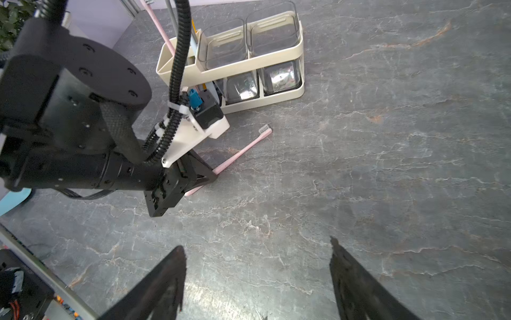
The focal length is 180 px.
to reach the pink toothbrush at (265, 130) do the jaws go right? Reply YES or NO.
Answer:
YES
How far away along the pointing direction is the pink toothbrush at (265, 130) from the gripper fingertips?
Answer:
Approximately 9.7 inches
